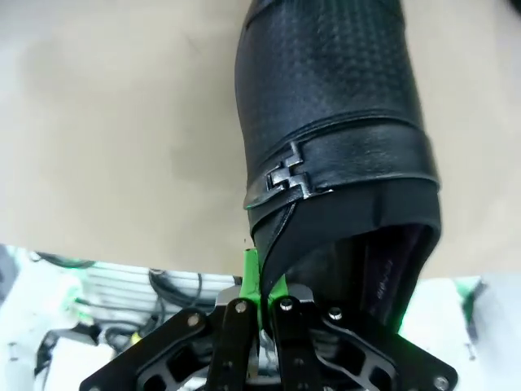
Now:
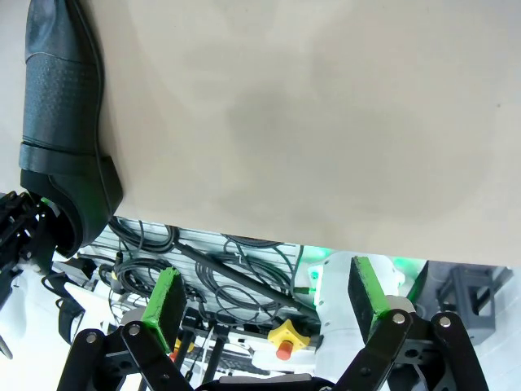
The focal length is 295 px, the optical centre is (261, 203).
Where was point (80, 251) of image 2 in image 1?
[93, 316]
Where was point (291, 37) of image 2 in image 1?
out of view
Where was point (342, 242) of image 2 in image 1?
[490, 268]
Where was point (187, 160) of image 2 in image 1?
hidden
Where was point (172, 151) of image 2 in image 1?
hidden
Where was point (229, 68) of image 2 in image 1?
[493, 127]
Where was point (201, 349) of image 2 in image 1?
out of view
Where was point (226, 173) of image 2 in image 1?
[446, 219]
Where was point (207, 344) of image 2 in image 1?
out of view
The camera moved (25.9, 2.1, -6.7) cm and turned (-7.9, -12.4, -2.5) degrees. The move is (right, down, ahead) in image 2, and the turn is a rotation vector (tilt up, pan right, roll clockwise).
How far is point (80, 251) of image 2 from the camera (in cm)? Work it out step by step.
Same point in image 1: (93, 316)
Lens distortion: too large to triangulate
Estimated depth: about 72.4 cm
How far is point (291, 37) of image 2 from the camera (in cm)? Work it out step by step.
Same point in image 1: out of view, so can't triangulate
Estimated depth: about 17.4 cm
